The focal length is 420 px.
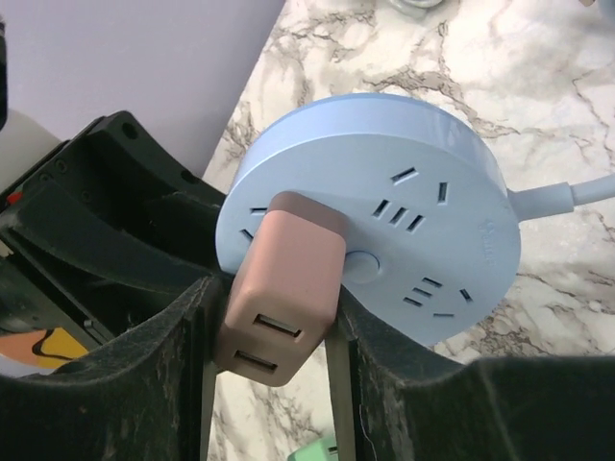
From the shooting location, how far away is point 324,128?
0.404 feet

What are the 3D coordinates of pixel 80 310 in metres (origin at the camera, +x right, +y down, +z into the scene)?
(-0.090, 0.032, 0.159)

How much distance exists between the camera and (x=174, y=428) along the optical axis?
7.9 cm

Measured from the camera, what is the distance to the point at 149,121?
1.833 ft

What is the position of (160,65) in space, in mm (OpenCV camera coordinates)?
(-189, -213, 528)

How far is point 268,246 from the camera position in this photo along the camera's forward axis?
0.12 m

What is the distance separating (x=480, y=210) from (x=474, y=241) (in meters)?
0.01

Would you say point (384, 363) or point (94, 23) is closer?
point (384, 363)

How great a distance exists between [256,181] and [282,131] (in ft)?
0.06

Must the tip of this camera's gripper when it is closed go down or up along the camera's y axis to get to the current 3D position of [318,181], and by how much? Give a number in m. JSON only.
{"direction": "up", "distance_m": 0.035}

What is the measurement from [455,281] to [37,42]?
1.713 feet

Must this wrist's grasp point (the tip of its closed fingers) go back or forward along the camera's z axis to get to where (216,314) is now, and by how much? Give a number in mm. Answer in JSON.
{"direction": "back", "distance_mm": 26}

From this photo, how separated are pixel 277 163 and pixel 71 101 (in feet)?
1.60

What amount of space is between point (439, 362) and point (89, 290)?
12.8 cm

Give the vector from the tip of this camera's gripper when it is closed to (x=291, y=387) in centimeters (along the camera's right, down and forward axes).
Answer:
(-0.3, 12.9, 24.4)

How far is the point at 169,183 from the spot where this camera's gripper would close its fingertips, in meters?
0.07

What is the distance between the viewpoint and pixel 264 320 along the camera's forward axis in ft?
0.37

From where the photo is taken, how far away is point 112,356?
0.08 m

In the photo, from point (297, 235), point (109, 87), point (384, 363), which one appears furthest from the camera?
point (109, 87)

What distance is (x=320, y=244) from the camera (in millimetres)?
122

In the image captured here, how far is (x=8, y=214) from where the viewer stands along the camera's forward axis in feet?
0.43

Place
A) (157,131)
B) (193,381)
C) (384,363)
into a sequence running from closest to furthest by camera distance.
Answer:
(384,363) < (193,381) < (157,131)

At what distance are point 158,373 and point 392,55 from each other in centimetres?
36.0

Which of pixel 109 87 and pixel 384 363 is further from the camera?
pixel 109 87

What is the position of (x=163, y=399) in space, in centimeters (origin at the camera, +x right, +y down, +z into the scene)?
(-2.6, 3.0, 7.3)

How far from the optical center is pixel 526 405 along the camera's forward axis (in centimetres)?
3.2

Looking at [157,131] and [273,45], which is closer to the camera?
[273,45]
